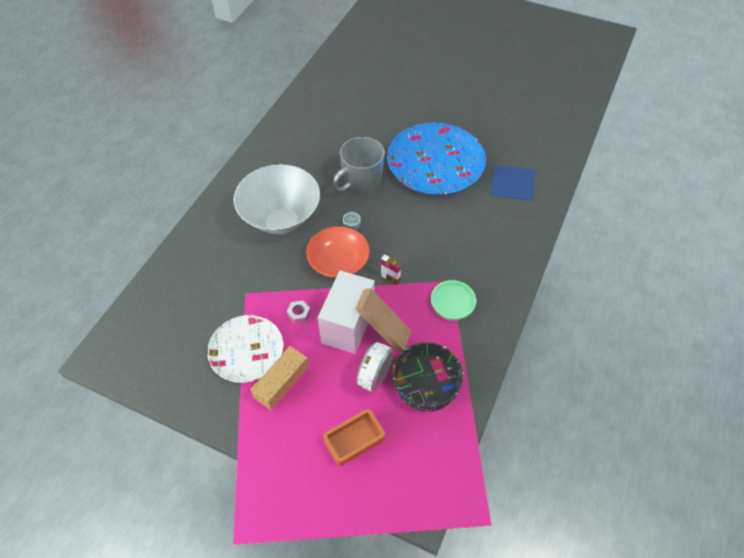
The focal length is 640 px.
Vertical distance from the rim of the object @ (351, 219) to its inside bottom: 0.013 meters
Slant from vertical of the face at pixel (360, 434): 90 deg
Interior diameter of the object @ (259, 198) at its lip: 0.173 meters
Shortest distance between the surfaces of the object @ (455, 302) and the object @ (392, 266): 0.072 meters
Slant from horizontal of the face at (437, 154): 0 deg
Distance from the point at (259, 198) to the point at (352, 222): 0.208 meters
